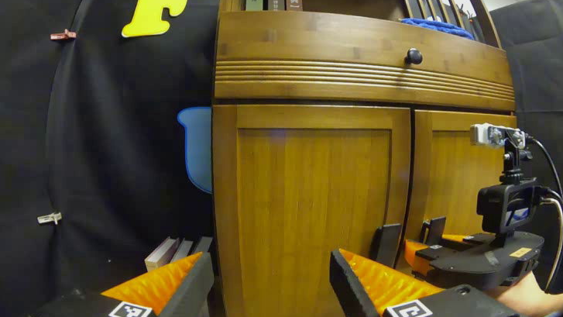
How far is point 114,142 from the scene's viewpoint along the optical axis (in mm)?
683

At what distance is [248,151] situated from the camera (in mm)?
321

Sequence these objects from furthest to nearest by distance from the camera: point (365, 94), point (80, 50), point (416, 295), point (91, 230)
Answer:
point (91, 230) → point (80, 50) → point (365, 94) → point (416, 295)

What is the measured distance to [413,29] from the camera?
310 millimetres

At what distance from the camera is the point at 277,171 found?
0.33 metres

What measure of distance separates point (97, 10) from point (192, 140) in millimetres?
718

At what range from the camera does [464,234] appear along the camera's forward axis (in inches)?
14.46

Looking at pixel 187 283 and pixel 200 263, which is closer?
pixel 187 283

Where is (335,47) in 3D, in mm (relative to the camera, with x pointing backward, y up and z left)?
(-309, 174, -78)

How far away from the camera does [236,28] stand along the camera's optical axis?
0.977 ft

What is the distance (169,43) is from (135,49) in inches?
4.98

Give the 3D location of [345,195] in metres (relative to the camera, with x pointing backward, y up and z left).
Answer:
(-0.341, -0.061, -0.091)

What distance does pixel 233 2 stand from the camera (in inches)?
14.70

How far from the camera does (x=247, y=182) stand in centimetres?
32.7

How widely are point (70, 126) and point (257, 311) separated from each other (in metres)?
0.84

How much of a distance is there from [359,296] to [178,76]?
31.12 inches

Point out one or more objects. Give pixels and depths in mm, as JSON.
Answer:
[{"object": "shoe cabinet", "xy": [318, 218], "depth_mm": 342}]

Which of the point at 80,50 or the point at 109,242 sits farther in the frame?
the point at 109,242
